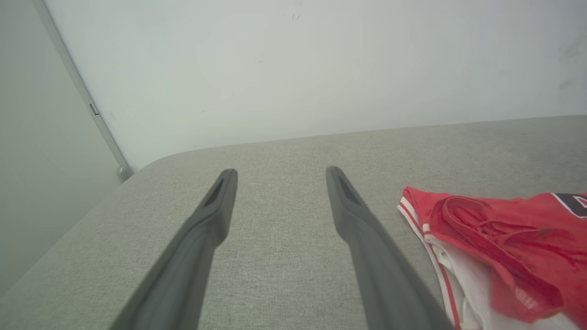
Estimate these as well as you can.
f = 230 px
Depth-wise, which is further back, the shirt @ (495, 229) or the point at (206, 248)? shirt @ (495, 229)
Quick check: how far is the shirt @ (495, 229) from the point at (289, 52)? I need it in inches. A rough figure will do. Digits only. 22
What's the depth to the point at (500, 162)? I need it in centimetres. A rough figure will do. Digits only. 32
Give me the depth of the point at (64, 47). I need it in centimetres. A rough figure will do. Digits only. 60
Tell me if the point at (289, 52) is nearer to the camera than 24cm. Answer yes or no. No
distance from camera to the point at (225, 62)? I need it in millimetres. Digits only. 613
